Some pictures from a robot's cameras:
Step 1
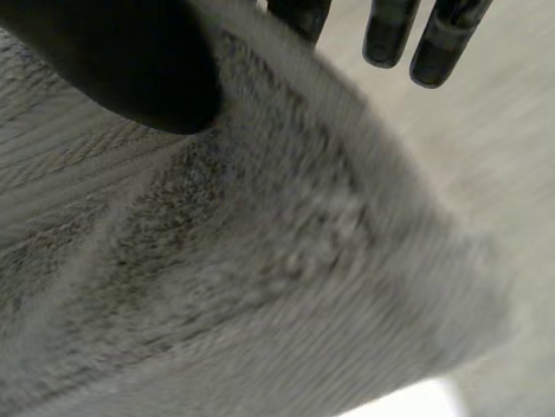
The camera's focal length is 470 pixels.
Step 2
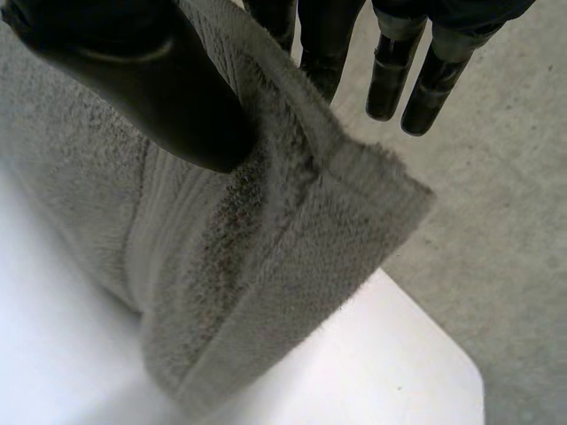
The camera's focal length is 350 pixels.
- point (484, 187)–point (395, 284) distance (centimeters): 24.9
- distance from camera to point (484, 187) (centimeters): 61.8
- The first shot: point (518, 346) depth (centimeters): 57.8
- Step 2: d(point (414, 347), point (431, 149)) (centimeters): 35.4
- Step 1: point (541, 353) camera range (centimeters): 56.9
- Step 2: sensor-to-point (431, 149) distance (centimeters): 65.1
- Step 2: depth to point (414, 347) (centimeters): 56.0
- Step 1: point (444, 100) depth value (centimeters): 55.1
